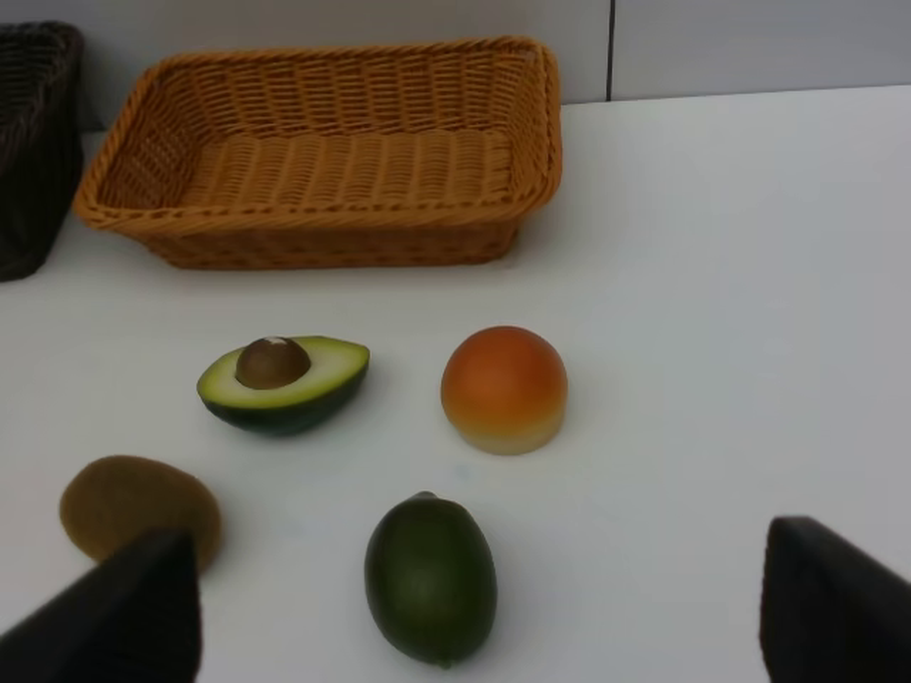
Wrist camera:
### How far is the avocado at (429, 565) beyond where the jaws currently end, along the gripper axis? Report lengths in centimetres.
~19.2 cm.

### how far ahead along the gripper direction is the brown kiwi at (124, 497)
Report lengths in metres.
~0.246 m.

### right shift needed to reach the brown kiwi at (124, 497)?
No.

